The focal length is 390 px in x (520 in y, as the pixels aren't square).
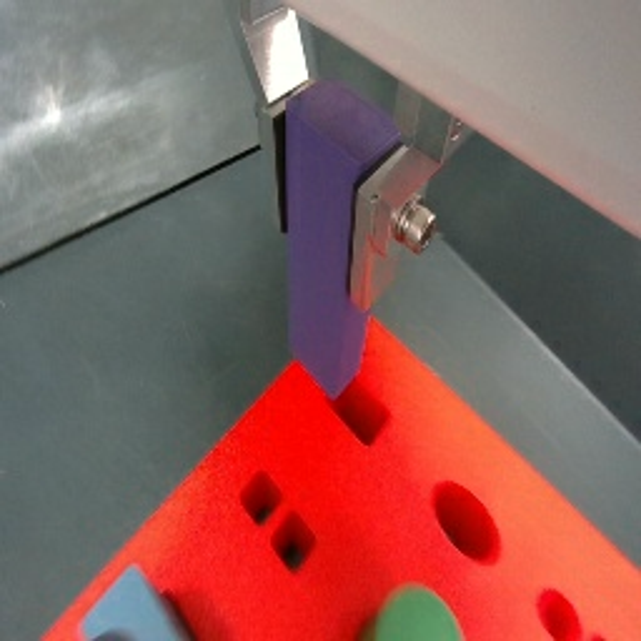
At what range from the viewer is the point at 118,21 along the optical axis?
1.210 ft

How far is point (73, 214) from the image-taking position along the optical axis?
0.353 m

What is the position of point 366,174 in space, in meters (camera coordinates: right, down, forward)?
(0.018, -0.037, 0.131)

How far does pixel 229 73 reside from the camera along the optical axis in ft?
1.372

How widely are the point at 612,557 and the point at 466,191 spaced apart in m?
0.241

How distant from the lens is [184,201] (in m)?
0.392

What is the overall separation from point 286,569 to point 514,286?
27.0cm

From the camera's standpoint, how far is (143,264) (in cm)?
35.0

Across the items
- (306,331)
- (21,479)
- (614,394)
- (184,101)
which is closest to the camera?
(306,331)

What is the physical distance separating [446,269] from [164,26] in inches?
13.08

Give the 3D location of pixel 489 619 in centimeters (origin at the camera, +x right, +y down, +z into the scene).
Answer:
(8.7, 11.1, 19.1)

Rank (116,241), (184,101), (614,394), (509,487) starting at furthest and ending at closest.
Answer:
(184,101) → (116,241) → (614,394) → (509,487)

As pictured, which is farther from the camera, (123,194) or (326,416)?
(123,194)

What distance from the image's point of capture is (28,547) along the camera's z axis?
9.38 inches

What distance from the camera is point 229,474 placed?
21.6 cm

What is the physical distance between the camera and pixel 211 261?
0.357 metres

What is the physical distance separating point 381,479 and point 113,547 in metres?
0.169

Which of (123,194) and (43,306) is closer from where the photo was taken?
(43,306)

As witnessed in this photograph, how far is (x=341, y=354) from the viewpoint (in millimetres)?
184

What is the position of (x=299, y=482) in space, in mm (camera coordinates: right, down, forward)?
(-8, 67, 217)

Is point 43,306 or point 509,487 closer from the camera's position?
point 509,487

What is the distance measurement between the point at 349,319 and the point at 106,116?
0.318 metres

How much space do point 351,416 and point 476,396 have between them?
108mm
